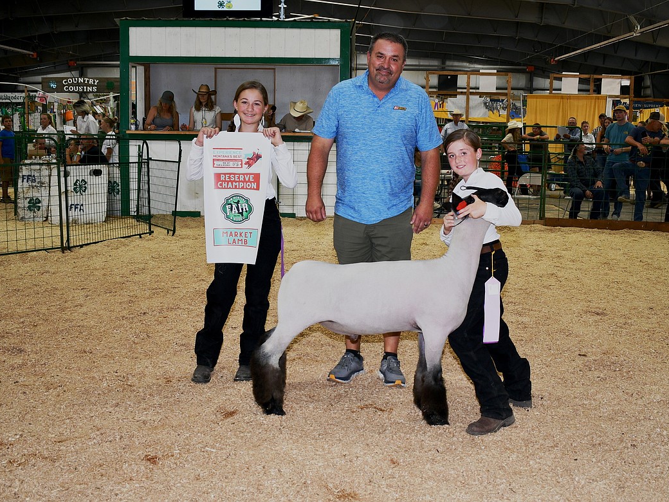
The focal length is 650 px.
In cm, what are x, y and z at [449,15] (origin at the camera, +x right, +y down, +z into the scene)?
(417, -853, 2337)

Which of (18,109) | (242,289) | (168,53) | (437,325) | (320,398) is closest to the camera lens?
(437,325)

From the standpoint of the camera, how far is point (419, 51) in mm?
34465

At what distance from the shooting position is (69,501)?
269cm

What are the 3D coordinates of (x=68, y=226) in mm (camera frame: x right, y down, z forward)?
(-3399, -308, 8278)

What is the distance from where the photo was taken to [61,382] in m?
4.07

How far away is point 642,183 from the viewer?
11.4m

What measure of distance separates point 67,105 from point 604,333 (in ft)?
75.8

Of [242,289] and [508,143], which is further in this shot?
[508,143]

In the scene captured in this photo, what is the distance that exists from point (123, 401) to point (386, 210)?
1.90 metres

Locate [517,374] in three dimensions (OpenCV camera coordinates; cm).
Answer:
(105, 71, 369)

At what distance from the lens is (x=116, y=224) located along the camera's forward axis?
35.0 ft

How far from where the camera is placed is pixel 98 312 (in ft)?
18.9

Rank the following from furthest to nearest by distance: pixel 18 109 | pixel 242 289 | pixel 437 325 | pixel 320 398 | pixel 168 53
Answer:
pixel 18 109 → pixel 168 53 → pixel 242 289 → pixel 320 398 → pixel 437 325

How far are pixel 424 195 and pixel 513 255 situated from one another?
5.21m

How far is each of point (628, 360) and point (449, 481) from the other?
235 cm

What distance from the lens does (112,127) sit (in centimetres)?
1378

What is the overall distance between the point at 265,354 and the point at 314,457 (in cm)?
64

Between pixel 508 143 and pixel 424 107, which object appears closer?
pixel 424 107

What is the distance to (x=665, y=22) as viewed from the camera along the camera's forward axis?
1909cm

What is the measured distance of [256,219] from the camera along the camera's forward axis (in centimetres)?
384

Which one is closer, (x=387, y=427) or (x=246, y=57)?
(x=387, y=427)

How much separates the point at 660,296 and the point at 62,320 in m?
5.75
